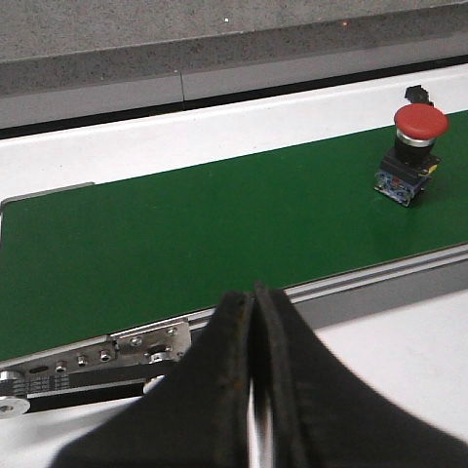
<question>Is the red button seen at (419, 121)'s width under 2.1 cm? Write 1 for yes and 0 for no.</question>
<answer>0</answer>
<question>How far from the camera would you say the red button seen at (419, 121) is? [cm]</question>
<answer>Estimated at 35.4 cm.</answer>
